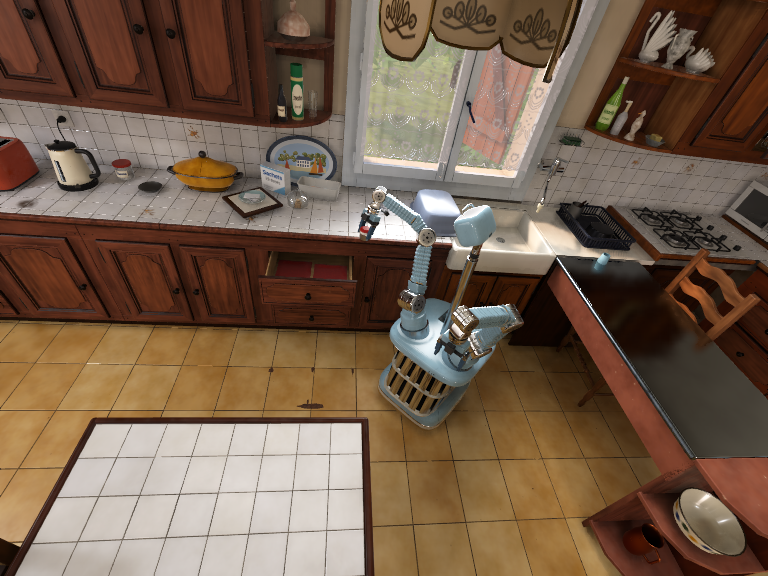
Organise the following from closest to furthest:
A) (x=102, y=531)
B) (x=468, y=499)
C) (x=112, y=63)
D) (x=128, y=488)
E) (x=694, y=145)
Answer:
(x=102, y=531), (x=128, y=488), (x=112, y=63), (x=468, y=499), (x=694, y=145)

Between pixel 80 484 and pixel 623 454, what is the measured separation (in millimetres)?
2637

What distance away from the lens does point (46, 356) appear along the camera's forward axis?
7.055 ft

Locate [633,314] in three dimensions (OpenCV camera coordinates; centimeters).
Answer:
(128.3, 13.6, 184.3)

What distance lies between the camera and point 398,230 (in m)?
2.085

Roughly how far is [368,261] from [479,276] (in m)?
0.704

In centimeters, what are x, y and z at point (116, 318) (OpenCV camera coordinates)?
(-171.1, 19.5, 229.2)

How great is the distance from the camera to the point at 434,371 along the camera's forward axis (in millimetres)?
1821

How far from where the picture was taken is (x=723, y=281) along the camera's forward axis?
1901 millimetres

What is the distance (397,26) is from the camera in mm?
498

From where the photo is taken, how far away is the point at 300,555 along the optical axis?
1.000m

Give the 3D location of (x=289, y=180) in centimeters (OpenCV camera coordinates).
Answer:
(-57.6, -65.5, 218.5)

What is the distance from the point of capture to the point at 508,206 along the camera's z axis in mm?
2523

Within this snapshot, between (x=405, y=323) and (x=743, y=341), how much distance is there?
2310mm

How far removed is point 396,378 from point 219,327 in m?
1.303

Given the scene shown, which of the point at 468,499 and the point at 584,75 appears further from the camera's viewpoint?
the point at 584,75

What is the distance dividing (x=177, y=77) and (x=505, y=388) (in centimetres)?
252.5

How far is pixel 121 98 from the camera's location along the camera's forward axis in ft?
5.483

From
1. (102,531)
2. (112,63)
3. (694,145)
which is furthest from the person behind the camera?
(694,145)

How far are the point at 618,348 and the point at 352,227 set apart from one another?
1.461 meters

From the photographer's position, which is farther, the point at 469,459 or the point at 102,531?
the point at 469,459

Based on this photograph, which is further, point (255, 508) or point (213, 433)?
point (213, 433)

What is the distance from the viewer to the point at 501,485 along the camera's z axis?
1.948m
